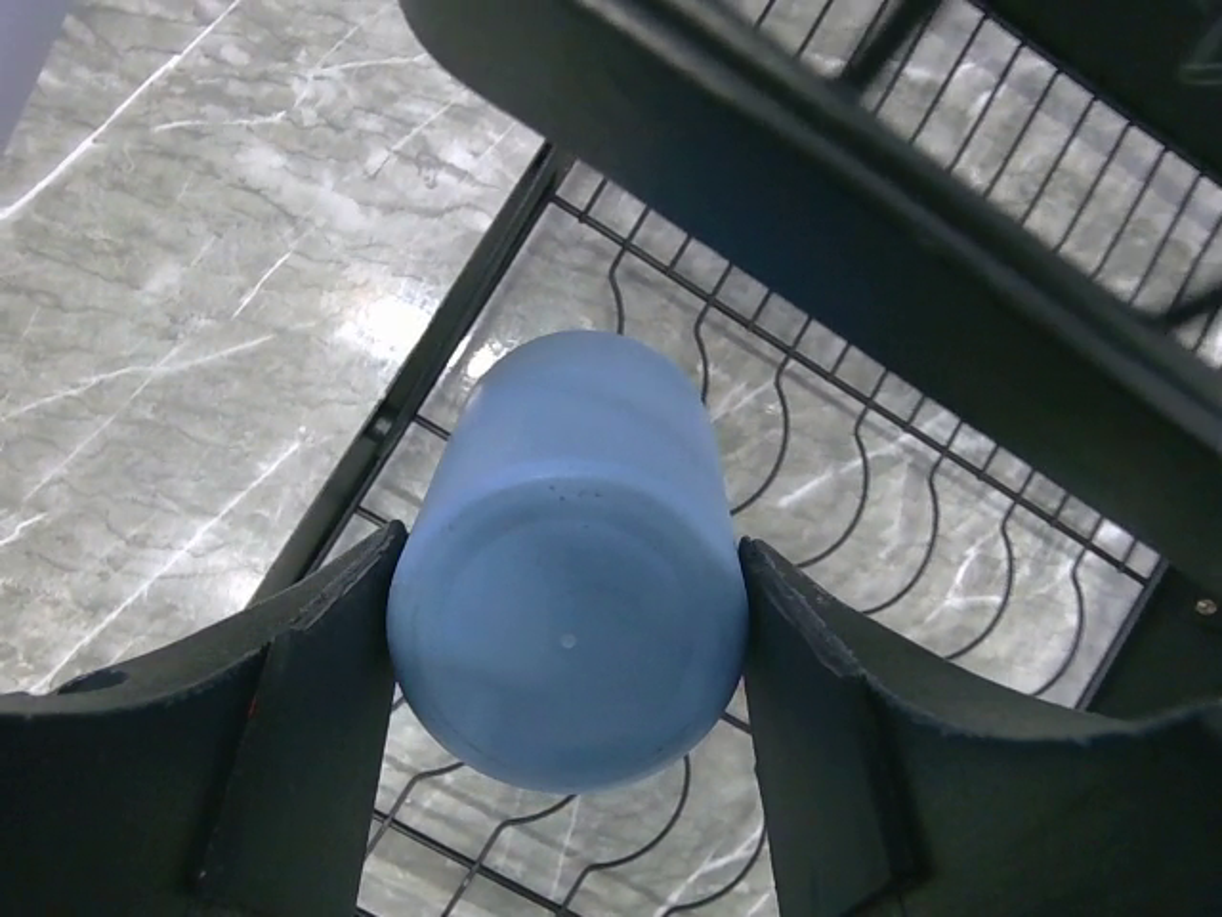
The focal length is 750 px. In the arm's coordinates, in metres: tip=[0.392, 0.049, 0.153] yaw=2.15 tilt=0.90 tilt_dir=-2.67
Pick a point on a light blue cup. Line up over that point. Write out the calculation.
Light blue cup: at (566, 621)
Going straight down, the gripper lands at: (578, 552)
Error right in the picture ≈ -0.004 m
Error up in the picture ≈ -0.008 m
Picture right, in the arm's axes = (cos(yaw), sin(yaw)) = (cos(2.15), sin(2.15)) = (-0.547, 0.837)
Picture up, in the arm's axes = (-sin(yaw), cos(yaw)) = (-0.837, -0.547)
Move = error right × picture right + error up × picture up = -0.004 × (-0.547, 0.837) + (-0.008) × (-0.837, -0.547) = (0.009, 0.001) m
New position = tip + move = (0.392, 0.049) + (0.009, 0.001) = (0.401, 0.050) m
Distance to move = √(0.009² + 0.001²) = 0.009 m
Already lined up (within 0.02 m)? 0.009 < 0.02, so yes
